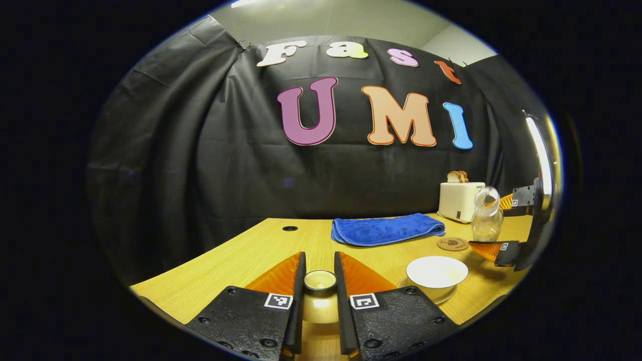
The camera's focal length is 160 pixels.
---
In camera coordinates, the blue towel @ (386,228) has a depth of 41.3 centimetres.
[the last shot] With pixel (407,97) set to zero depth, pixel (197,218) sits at -10.2 centimetres.
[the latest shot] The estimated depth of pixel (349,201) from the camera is 65.3 centimetres.
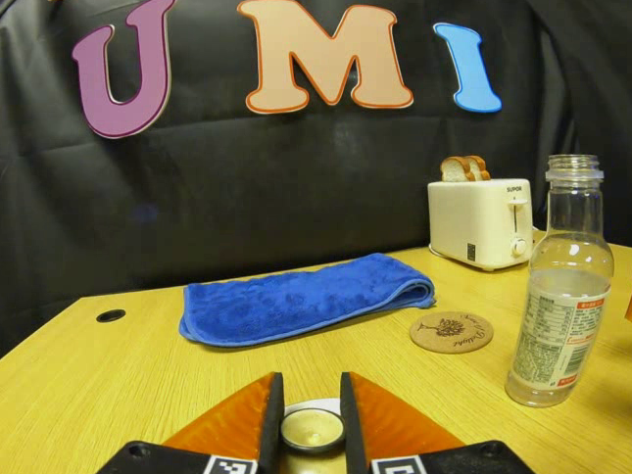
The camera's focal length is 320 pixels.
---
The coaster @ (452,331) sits 28.5 centimetres from the camera.
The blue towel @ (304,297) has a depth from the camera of 39.6 centimetres.
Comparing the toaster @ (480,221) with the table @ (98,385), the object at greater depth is the toaster.
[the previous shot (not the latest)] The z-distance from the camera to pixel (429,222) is 39.8 centimetres.
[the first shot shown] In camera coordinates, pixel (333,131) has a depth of 63.1 centimetres.
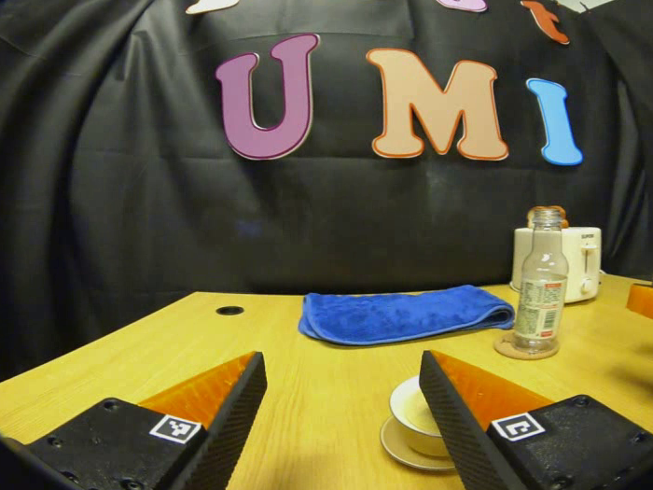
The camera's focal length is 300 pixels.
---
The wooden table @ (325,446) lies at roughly 17.5 centimetres from the camera.
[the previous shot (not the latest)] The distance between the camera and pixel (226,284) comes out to 48.0 centimetres.
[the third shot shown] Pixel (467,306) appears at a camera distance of 44.9 centimetres.
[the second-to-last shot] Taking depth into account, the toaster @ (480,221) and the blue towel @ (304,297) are 29.7 centimetres apart.
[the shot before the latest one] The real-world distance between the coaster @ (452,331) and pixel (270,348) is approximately 19.0 centimetres.
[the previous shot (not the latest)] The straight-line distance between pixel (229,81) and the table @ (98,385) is 57.9 centimetres.
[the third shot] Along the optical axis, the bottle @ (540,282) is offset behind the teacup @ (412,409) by 12.4 centimetres.
